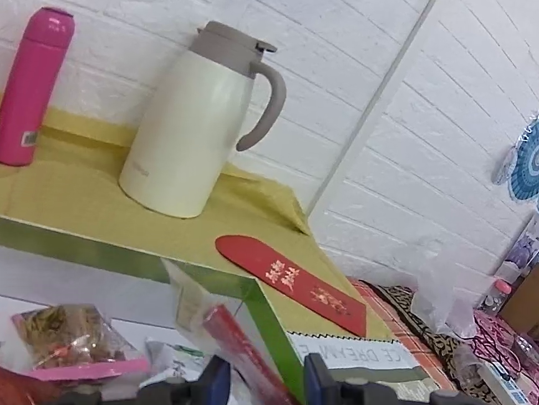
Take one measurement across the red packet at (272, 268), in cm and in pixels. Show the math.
Actual span ≈ 22.7 cm
Opposite edges: (220, 236), (365, 324)
Span in the image = √((365 - 220)² + (324 - 236)²) = 170 px
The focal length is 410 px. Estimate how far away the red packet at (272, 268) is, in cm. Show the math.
Depth = focal length · actual span / span in the image = 410 · 22.7 / 170 = 54.7 cm
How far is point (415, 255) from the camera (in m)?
1.032
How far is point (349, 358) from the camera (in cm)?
44.8
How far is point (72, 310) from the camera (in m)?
0.240
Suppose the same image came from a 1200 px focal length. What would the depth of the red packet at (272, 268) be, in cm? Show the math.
Depth = focal length · actual span / span in the image = 1200 · 22.7 / 170 = 160.2 cm
